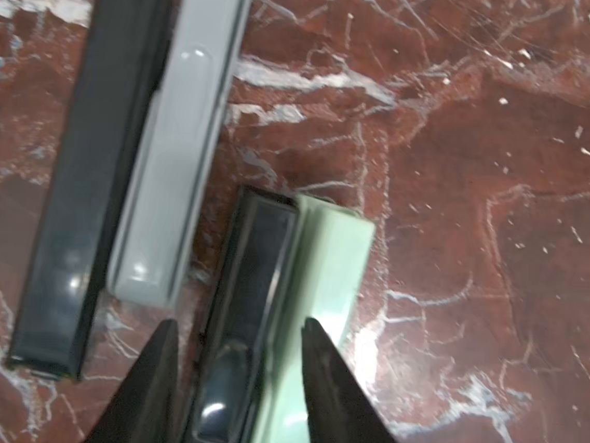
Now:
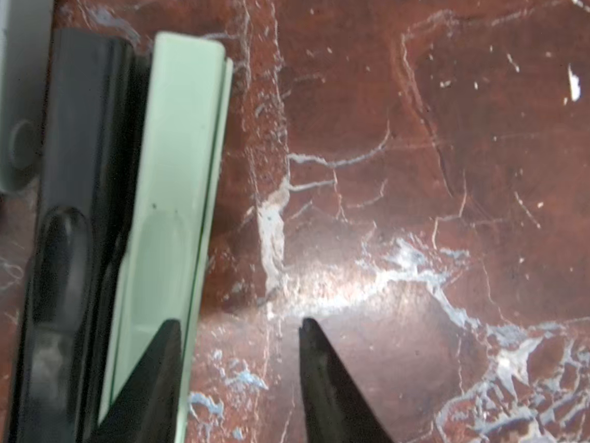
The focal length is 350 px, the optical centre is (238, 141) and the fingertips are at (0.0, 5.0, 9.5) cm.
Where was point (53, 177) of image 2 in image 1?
[228, 314]
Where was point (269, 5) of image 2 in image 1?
[383, 163]
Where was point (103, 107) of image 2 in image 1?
[279, 264]
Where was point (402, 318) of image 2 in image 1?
out of view
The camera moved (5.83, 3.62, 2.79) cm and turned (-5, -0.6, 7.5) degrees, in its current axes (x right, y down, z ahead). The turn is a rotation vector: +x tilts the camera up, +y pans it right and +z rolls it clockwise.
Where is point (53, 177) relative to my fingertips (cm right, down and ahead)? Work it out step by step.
In image 1: (228, 314)
Lens distortion: small
Without the rotation = (228, 314) rotated by (5, 0.6, -7.5) degrees = (252, 277)
Parallax in x = 252 - 53 = 199 px
Pixels from centre = 252 - 238 = 14 px
Depth = (focal length × move right - pixels from centre × move ahead) / parallax = (350 × 5.83 - 14 × 2.79) / 199 = (2040.5 - 39.06) / 199 = 2001.44 / 199 = 10.1 cm
Right of the camera = (x - centre x) × depth / focal length = (53 - 238) × 10.1 / 350 = -5.3 cm
Down from the camera = (y - centre y) × depth / focal length = (177 - 141) × 10.1 / 350 = 1.0 cm
From the fingertips = (right, down, depth) - fingertips = (-5.3, 1.0, 10.1) - (0.0, 5.0, 9.5) = (-5.3, -4.0, 0.6) cm
Between the fingers? no
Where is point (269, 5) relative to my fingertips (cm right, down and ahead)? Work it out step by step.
In image 1: (383, 163)
Lens distortion: small
Without the rotation = (383, 163) rotated by (5, 0.6, -7.5) degrees = (387, 113)
Parallax in x = 387 - 269 = 118 px
Pixels from centre = 387 - 238 = 149 px
Depth = (focal length × move right - pixels from centre × move ahead) / parallax = (350 × 5.83 - 149 × 2.79) / 118 = (2040.5 - 415.71) / 118 = 1624.79 / 118 = 13.8 cm
Right of the camera ≈ 1.2 cm
Down from the camera ≈ -5.0 cm
From the fingertips = (right, down, depth) - fingertips = (1.2, -5.0, 13.8) - (0.0, 5.0, 9.5) = (1.2, -10.0, 4.3) cm
Between the fingers? no
